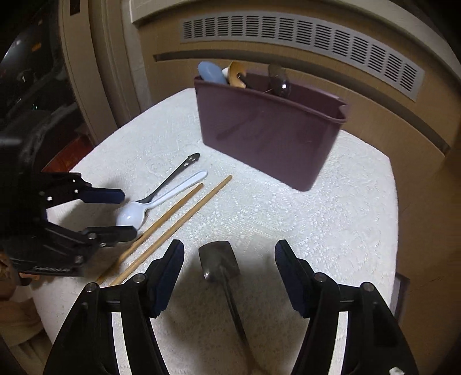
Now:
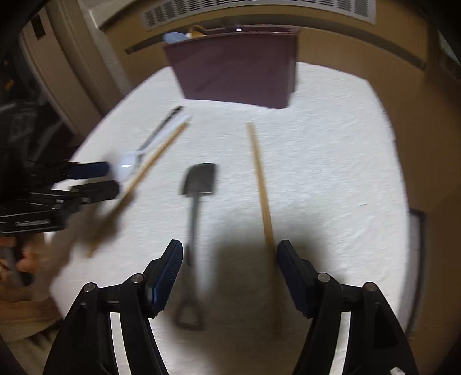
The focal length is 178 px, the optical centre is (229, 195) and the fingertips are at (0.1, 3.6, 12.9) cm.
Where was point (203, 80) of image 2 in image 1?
[228, 129]
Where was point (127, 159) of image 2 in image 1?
[132, 211]
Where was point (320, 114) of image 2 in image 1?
[339, 206]
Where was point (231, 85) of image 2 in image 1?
[257, 152]
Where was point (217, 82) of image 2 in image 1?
[243, 140]
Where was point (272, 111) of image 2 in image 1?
[294, 194]
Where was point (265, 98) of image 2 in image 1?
[290, 176]
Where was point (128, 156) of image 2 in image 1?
[133, 206]
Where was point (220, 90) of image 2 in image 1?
[244, 150]
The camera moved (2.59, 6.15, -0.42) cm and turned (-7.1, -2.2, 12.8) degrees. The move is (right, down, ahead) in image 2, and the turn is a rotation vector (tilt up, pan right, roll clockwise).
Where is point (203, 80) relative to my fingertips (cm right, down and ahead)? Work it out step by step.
Match in image 1: (228, 129)
Lens distortion: too large to triangulate
Depth ≈ 21.1 cm
Right of the camera ≈ -3.7 cm
Down from the camera ≈ -16.2 cm
From the fingertips = (right, down, depth) − fingertips = (-3.7, -16.2, 21.1) − (0.1, 3.6, 12.9) = (-3.8, -19.8, 8.2) cm
Is that point where the fingertips would close? no
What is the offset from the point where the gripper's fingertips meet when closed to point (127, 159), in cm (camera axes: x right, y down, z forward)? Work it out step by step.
Match in image 1: (132, 211)
Lens distortion: too large to triangulate
Depth ≈ 19.1 cm
Right of the camera ≈ -12.6 cm
Down from the camera ≈ -4.4 cm
From the fingertips = (right, down, depth) − fingertips = (-12.6, -4.4, 19.1) − (0.1, 3.6, 12.9) = (-12.7, -8.0, 6.2) cm
Is that point where the fingertips would close? no
